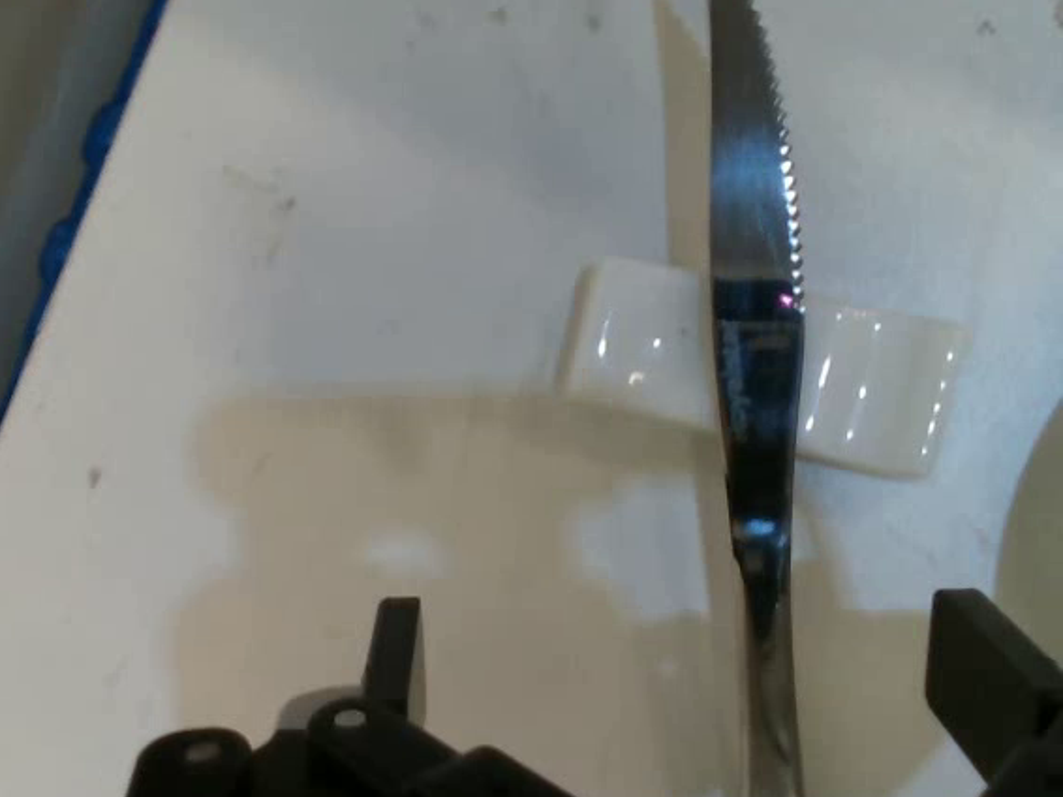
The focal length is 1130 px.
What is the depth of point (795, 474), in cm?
24.4
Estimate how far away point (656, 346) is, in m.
0.237
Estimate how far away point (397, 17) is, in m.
0.262
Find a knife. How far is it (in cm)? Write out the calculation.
Position in the image: (755, 264)
Edge pixels: (717, 393), (798, 390)
Size in the image = √((798 - 717)² + (393 - 390)²) = 81 px
Actual size ≈ 1.6 cm
Depth = focal length × actual size / size in the image = 1130 × 1.6 / 81 = 22.3 cm
